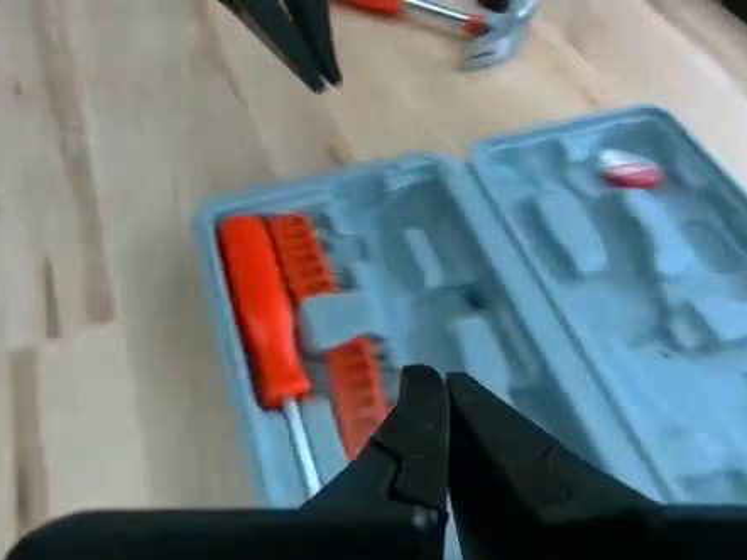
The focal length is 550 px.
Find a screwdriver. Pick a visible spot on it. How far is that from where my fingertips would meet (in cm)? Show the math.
Where the fingertips would meet: at (450, 399), depth ~ 10.9 cm
Screwdriver: at (259, 296), depth ~ 22.6 cm
Forward = object depth - fingertip depth = 22.6 - 10.9 = 11.7 cm
Right of the fingertips ~ -6.7 cm
Down from the fingertips ~ -2.2 cm
Total distance = sqrt(forward**2 + right**2 + down**2) = sqrt(11.7**2 + (-6.7)**2 + (-2.2)**2) = 13.7 cm
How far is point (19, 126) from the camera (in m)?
0.294
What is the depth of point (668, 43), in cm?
37.9
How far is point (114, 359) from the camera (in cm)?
22.4
